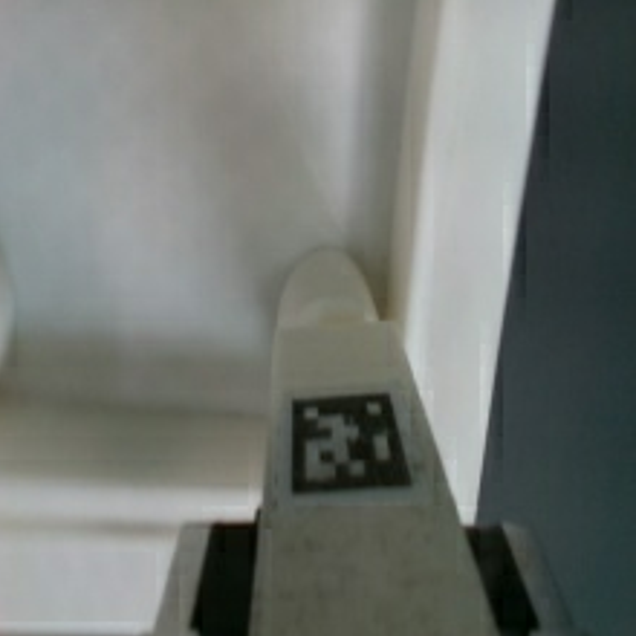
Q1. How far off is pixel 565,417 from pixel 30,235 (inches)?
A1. 7.1 inches

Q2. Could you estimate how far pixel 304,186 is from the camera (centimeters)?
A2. 13.8 centimeters

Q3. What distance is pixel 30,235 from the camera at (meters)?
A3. 0.137 meters

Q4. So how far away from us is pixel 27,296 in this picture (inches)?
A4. 5.5 inches

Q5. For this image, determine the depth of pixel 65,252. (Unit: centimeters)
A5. 13.8 centimeters

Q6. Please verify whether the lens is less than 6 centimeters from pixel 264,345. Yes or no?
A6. No

